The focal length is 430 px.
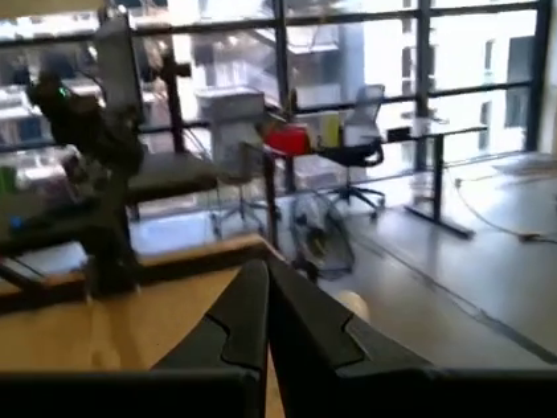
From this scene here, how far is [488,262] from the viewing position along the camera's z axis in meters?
2.94

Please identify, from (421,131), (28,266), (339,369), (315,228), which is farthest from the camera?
(421,131)

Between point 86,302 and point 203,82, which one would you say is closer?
point 86,302

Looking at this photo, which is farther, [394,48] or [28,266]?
[394,48]

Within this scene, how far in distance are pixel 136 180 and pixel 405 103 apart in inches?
160.70

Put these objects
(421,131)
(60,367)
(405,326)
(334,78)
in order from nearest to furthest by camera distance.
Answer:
(60,367)
(405,326)
(421,131)
(334,78)

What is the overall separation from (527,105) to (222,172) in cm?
525.1

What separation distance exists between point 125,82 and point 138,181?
31.7 centimetres

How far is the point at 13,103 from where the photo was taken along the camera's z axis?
3377mm

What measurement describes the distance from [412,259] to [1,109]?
345.4 centimetres

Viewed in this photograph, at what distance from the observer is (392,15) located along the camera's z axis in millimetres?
4536

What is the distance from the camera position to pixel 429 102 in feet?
16.28

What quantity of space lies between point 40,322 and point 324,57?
4.06 meters

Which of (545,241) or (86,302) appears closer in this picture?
(86,302)

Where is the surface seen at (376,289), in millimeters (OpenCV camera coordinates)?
(585, 487, 2705)

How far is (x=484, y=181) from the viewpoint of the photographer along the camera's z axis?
4.55 metres

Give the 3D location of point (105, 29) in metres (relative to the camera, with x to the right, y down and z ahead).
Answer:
(-0.554, -0.573, 1.306)

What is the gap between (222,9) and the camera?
3882 mm

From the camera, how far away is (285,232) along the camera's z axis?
3420 millimetres

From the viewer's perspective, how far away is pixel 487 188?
4.32 m

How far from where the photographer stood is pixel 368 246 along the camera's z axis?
10.850ft

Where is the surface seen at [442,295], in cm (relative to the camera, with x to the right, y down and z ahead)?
(93.5, 50.0, 260.1)

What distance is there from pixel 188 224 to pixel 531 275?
2.58 m
